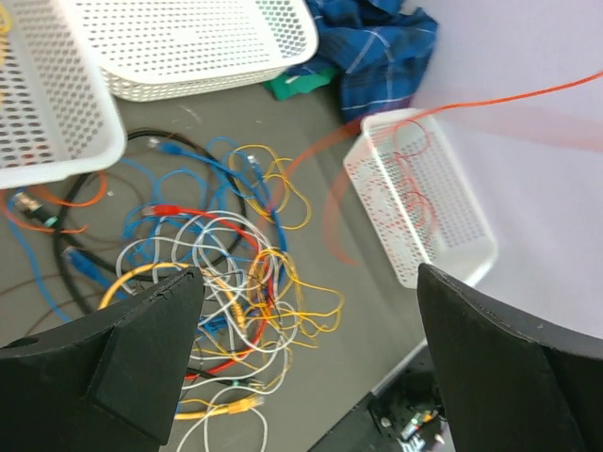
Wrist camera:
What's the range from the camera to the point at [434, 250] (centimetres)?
80.6 cm

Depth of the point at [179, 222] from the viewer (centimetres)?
47.7 cm

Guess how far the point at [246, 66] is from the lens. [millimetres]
500 mm

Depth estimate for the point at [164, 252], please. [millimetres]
453 mm

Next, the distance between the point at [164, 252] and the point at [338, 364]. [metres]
0.304 m

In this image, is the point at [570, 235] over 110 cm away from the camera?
Nope

